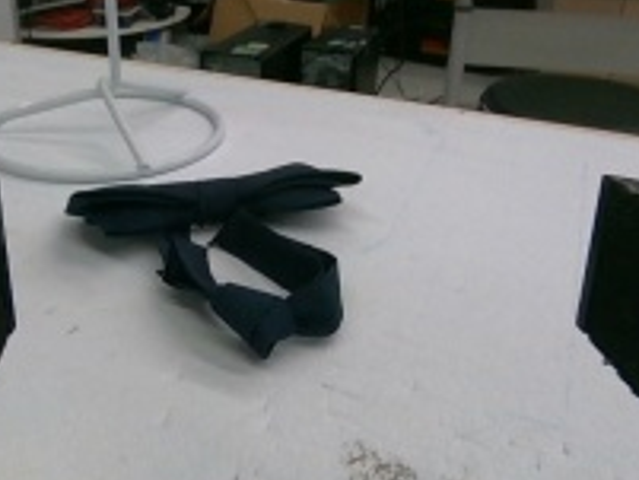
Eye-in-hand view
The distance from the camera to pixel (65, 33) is 2.81 m.
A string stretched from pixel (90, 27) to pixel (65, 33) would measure 0.13 m.
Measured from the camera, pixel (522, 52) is 1.80 m away.
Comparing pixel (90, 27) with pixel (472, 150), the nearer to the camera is pixel (472, 150).
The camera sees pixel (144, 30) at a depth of 2.93 m.
